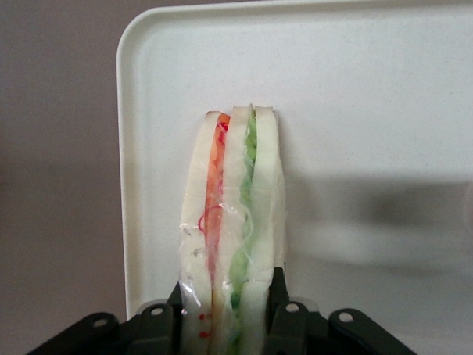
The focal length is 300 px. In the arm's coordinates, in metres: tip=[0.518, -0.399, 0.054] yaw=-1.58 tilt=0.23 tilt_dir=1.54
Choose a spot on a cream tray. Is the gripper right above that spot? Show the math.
Cream tray: at (374, 96)
Where the gripper would land: (230, 269)
Offset right in the picture ≈ 0.077 m
Offset up in the picture ≈ 0.093 m
Picture right, in the arm's axes = (cos(yaw), sin(yaw)) = (cos(-1.58), sin(-1.58)) = (-0.009, -1.000)
Picture up, in the arm's axes = (-sin(yaw), cos(yaw)) = (1.000, -0.009)
Move = offset right × picture right + offset up × picture up = 0.077 × (-0.009, -1.000) + 0.093 × (1.000, -0.009) = (0.092, -0.078) m
Target = tip + move = (0.518, -0.399) + (0.092, -0.078) = (0.610, -0.477) m
Distance to move = √(0.092² + (-0.078)²) = 0.121 m
Lined up (within 0.02 m)? 0.121 ≥ 0.02, so no
